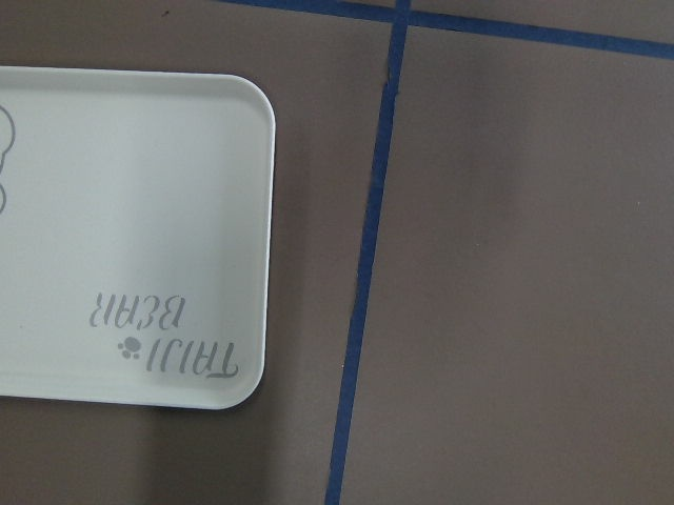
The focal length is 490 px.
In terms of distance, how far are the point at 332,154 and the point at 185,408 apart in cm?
20.5

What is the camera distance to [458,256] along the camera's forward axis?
33.5 cm

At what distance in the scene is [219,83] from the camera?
0.329 meters

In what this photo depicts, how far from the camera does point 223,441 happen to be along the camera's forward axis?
1.124 ft

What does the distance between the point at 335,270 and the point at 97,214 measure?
17.0cm

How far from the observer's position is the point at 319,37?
1.090ft

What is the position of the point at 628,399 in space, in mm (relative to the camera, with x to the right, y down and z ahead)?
(201, 103, 337)

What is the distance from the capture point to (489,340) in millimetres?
337

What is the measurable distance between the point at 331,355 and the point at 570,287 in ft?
0.562

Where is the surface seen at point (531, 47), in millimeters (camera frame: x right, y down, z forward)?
(131, -138, 330)

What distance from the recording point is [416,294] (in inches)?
13.26

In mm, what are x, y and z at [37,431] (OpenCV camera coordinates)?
(-214, 129, 345)

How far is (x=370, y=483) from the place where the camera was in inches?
13.45

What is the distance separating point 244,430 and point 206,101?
23.0cm

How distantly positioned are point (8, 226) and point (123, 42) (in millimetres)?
151

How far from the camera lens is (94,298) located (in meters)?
0.340

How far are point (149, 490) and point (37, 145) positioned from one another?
0.836ft

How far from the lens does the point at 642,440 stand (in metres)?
0.337
